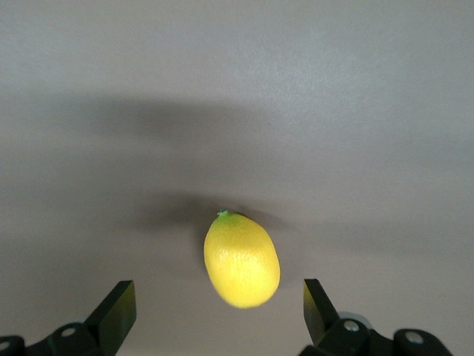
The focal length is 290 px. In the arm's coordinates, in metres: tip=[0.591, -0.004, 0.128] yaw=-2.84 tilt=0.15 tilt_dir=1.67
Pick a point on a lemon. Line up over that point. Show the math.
Lemon: at (242, 259)
Going straight down, the gripper lands at: (228, 220)
Gap right in the picture ≈ 0.012 m
Gap up in the picture ≈ -0.025 m
Picture right, in the arm's axes = (cos(yaw), sin(yaw)) = (cos(-2.84), sin(-2.84)) = (-0.955, -0.297)
Picture up, in the arm's axes = (-sin(yaw), cos(yaw)) = (0.297, -0.955)
Move = gap right * picture right + gap up * picture up = 0.012 * (-0.955, -0.297) + (-0.025) * (0.297, -0.955) = (-0.019, 0.020) m
New position = tip + move = (0.591, -0.004) + (-0.019, 0.020) = (0.572, 0.016) m
Distance to move = sqrt((-0.019)^2 + 0.020^2) = 0.028 m
Lined up before moving (within 0.02 m)? 0.028 >= 0.02, so no
